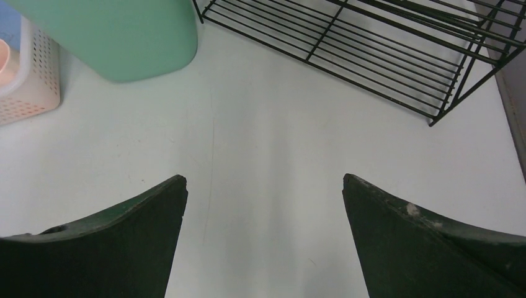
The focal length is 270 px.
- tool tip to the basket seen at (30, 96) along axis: 22.3 cm
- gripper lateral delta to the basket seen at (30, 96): left 34.3 cm
